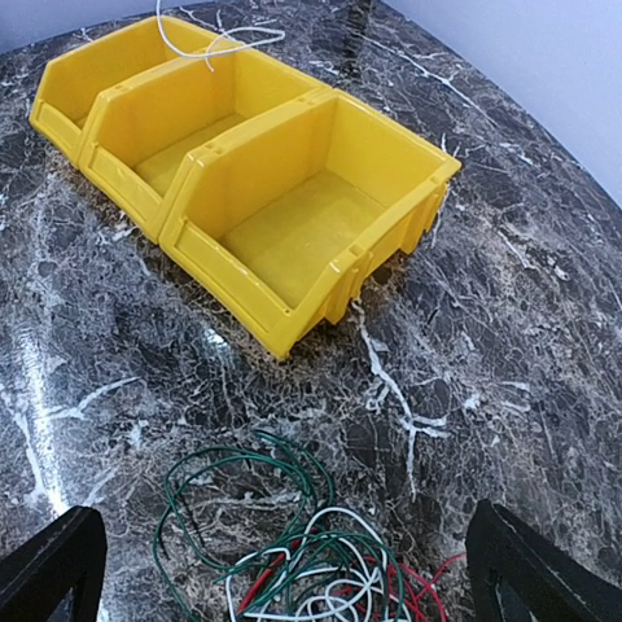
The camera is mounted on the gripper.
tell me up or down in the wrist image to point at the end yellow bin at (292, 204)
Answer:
up
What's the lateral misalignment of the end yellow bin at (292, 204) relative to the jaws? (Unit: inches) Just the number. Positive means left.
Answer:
-0.2
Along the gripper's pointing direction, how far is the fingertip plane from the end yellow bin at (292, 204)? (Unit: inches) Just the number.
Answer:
11.6
